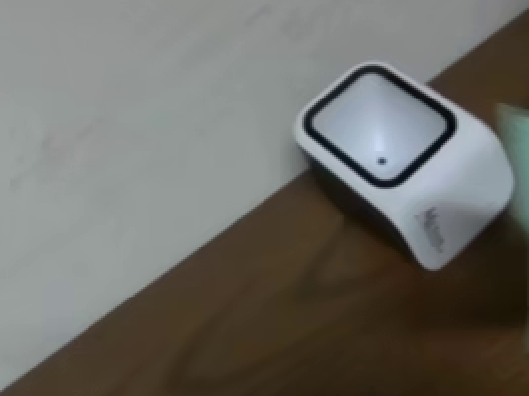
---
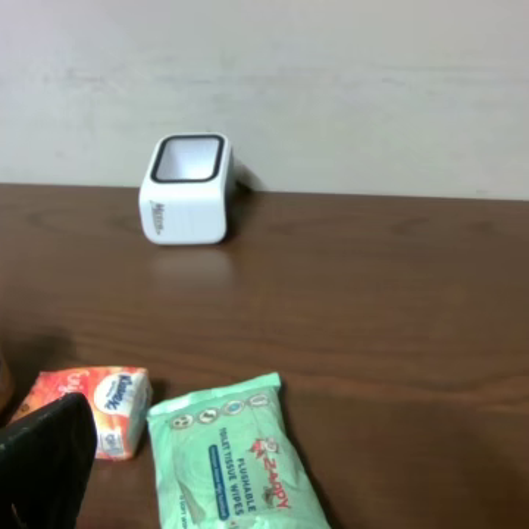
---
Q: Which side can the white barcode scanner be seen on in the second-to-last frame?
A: right
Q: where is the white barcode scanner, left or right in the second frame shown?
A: left
